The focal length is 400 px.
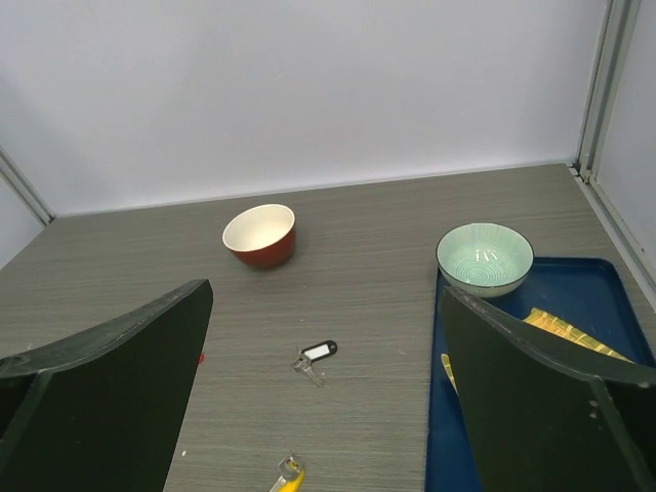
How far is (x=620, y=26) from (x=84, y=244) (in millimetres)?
995

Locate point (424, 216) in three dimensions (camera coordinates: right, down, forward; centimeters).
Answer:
(15.5, -4.7, 65.5)

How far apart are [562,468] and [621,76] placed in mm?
696

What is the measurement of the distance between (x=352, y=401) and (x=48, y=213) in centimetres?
92.9

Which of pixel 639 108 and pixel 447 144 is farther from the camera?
pixel 447 144

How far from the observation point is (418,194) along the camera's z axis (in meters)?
0.71

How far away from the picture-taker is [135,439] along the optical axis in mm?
95

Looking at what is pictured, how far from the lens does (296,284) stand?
0.60 metres

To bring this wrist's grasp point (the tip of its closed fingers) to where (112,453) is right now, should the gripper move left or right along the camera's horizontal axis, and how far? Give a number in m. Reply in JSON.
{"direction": "left", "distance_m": 0.043}

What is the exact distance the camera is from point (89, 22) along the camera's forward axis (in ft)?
2.22

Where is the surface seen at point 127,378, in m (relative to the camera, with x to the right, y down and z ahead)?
(-0.046, 0.030, 0.090)

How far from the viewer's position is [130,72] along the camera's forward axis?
723mm

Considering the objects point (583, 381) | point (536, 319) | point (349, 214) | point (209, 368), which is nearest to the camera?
point (583, 381)

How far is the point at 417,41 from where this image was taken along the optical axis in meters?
0.63

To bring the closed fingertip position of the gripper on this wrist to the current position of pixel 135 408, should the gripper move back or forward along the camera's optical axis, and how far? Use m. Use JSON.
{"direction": "back", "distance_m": 0.055}

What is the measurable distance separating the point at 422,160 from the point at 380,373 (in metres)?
0.45

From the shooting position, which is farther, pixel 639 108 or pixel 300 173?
pixel 300 173

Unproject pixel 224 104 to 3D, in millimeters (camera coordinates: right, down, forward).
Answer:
(-193, -262, 740)

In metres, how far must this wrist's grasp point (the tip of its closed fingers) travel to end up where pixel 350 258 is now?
0.47

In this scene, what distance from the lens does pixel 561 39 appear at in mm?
601

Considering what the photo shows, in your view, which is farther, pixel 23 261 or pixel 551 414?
pixel 23 261

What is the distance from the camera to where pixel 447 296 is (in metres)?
0.14

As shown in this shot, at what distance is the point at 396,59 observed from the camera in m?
0.65

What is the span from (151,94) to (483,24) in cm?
58.8

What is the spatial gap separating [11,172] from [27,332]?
18.11 inches

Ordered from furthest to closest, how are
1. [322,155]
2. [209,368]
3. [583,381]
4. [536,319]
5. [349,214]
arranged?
1. [322,155]
2. [349,214]
3. [209,368]
4. [536,319]
5. [583,381]

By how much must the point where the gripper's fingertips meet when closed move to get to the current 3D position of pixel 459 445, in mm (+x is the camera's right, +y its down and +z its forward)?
(126, 171, 228)
